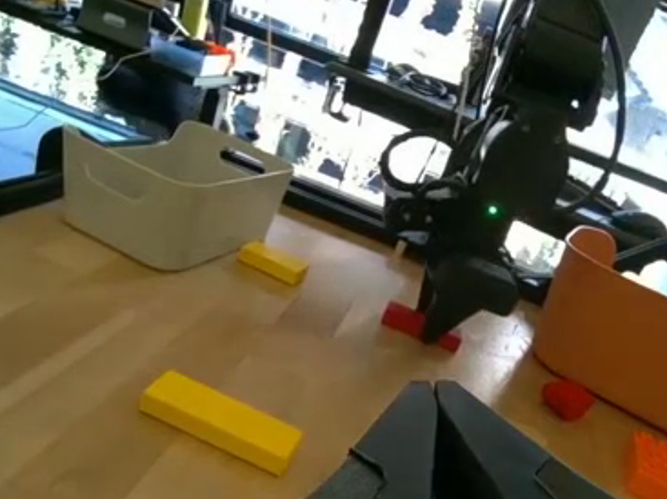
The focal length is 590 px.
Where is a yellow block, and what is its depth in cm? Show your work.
Location: (182, 401)
Opposite edges: (149, 386), (292, 454)
Size in pixels = √((292 − 149)² + (454 − 386)²) = 158 px
Real size ≈ 9.3 cm
Depth = focal length × real size ÷ size in pixels = 590 × 9.3 ÷ 158 = 34.7 cm
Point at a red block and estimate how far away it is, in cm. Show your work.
Location: (567, 398)
Opposite edges: (551, 381), (584, 414)
Size in pixels = √((584 − 551)² + (414 − 381)²) = 47 px
Real size ≈ 4.0 cm
Depth = focal length × real size ÷ size in pixels = 590 × 4.0 ÷ 47 = 50.2 cm
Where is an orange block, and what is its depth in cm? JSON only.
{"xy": [651, 472], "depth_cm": 44.6}
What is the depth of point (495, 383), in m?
0.53
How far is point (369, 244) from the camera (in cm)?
74.6
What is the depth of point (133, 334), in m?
0.40
